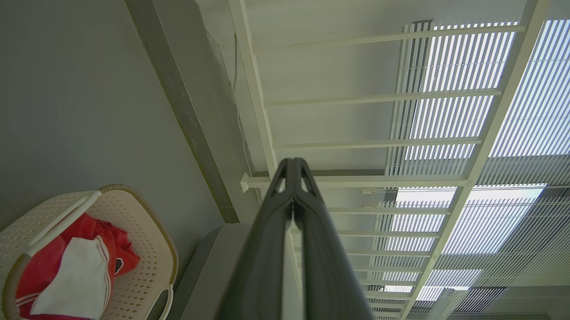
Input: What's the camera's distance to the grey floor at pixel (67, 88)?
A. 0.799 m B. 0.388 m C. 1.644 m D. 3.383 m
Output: B
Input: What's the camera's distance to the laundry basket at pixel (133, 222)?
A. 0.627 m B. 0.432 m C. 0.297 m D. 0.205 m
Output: B
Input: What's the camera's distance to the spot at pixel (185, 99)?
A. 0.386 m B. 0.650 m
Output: B
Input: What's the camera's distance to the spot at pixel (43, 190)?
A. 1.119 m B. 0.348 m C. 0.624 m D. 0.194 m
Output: B
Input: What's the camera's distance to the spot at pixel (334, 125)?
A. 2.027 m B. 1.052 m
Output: B
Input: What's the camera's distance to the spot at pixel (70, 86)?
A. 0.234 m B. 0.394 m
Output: B
